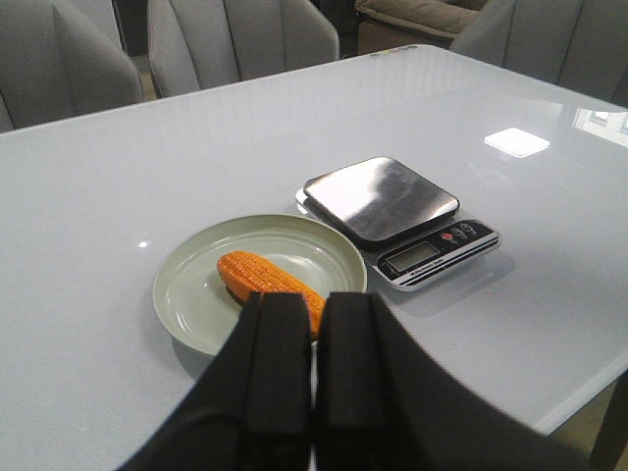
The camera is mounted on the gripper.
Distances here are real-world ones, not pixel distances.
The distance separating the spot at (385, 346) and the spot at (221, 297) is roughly 38.7 centimetres.
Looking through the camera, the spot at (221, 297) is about 45.6 centimetres away.
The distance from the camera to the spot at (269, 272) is 43.2 centimetres.
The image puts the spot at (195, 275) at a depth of 47.8 centimetres.
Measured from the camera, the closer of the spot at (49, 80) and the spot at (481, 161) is the spot at (481, 161).
